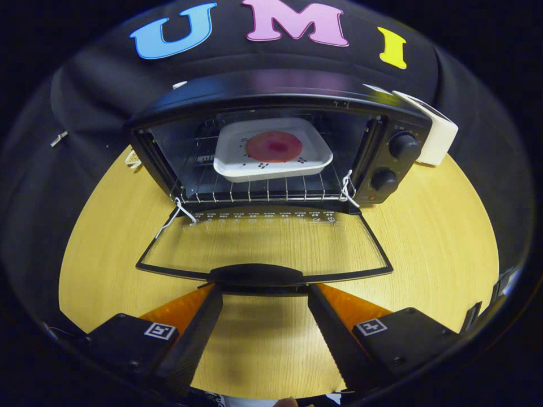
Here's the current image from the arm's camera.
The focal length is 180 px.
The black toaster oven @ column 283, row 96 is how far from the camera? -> I'd estimate 4.1 inches.
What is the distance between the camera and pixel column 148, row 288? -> Depth: 6.6 inches.
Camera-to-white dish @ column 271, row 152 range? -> Estimated at 10.8 inches.
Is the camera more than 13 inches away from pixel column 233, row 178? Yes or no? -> no
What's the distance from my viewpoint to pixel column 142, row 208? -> The camera is 9.9 inches from pixel column 142, row 208.
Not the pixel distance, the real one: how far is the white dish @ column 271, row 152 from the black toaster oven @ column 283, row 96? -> roughly 6.6 inches
